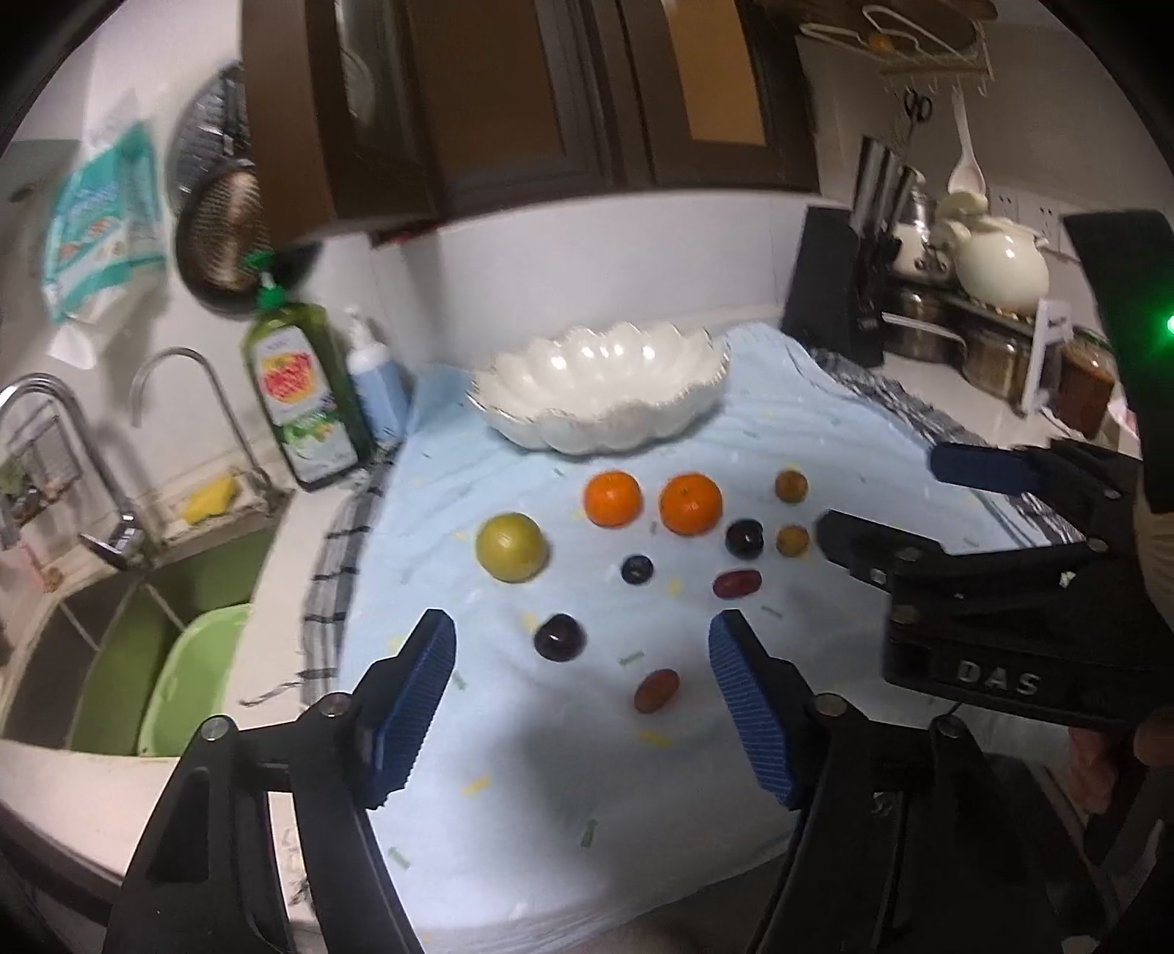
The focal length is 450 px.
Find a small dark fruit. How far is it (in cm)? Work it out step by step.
Position in the image: (560, 637)
Edge pixels: (541, 655), (579, 624)
Span in the image = √((579 − 541)² + (655 − 624)²) = 49 px
Actual span ≈ 2.9 cm
Depth = focal length × actual span / span in the image = 450 × 2.9 / 49 = 26.6 cm
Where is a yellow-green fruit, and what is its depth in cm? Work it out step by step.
Position in the image: (511, 544)
Edge pixels: (490, 520), (532, 576)
Span in the image = √((532 − 490)² + (576 − 520)²) = 70 px
Actual span ≈ 4.8 cm
Depth = focal length × actual span / span in the image = 450 × 4.8 / 70 = 30.9 cm
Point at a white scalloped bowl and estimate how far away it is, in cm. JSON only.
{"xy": [621, 389], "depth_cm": 54.8}
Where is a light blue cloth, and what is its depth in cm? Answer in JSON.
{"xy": [552, 813], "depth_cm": 17.5}
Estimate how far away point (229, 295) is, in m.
0.40
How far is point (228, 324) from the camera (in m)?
0.44
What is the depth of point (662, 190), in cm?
56.5
